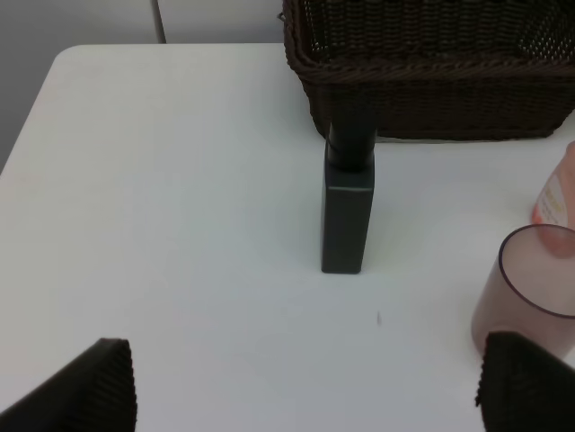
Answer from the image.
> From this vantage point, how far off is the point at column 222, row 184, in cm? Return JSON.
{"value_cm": 51.7}
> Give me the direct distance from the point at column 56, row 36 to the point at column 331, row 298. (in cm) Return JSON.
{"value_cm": 48.6}
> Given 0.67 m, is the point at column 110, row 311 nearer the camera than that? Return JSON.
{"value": true}
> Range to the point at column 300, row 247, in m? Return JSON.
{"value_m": 0.467}
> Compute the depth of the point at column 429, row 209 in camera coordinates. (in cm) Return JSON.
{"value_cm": 49.2}
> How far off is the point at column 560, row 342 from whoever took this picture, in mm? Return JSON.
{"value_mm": 334}
